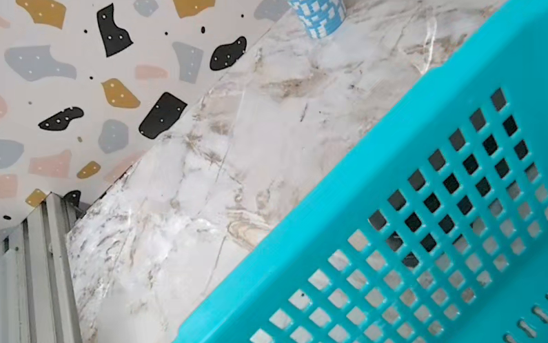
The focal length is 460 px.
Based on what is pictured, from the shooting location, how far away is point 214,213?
374mm

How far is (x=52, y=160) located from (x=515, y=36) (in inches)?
19.34

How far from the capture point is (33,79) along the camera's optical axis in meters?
0.489

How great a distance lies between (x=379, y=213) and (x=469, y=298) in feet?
0.229

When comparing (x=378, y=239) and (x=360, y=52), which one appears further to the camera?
(x=360, y=52)

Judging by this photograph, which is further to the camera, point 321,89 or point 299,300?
point 321,89

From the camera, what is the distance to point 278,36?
0.454 metres

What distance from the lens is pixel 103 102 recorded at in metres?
0.523

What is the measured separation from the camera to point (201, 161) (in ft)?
1.377

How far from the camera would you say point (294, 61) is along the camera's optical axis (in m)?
0.419

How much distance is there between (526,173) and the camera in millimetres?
203

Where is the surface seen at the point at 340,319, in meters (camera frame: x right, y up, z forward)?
(0.028, -0.058, 0.186)

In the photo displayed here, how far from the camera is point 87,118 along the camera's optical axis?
52.5cm

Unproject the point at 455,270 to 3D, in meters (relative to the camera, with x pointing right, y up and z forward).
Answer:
(0.082, -0.041, 0.198)

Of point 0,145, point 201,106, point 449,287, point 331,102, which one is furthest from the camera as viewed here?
point 0,145

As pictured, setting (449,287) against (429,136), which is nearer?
(429,136)

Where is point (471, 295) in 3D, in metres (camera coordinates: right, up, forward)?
(0.096, -0.056, 0.212)

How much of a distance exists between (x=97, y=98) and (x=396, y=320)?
1.383 feet

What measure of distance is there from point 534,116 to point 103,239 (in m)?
0.382

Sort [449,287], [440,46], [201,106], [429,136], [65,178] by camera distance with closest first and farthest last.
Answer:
[429,136] → [449,287] → [440,46] → [201,106] → [65,178]

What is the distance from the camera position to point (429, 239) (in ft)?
0.628

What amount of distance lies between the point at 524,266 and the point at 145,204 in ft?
1.070
